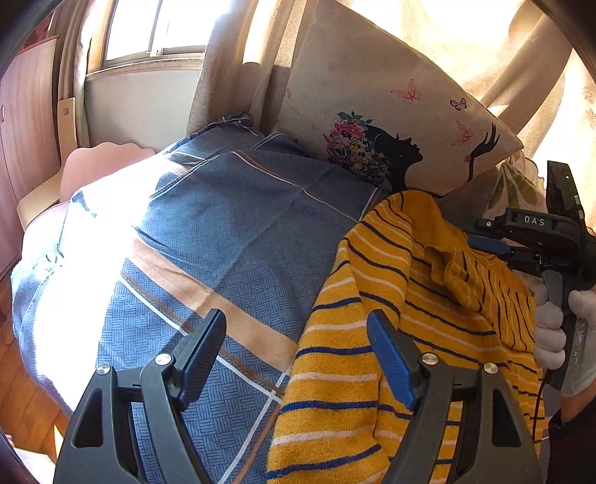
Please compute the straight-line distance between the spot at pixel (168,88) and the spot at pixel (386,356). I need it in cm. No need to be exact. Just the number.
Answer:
78
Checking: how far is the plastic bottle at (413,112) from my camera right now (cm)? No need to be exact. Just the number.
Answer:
Not in view
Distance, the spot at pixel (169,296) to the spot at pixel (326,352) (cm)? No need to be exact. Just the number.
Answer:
13
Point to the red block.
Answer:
Not found
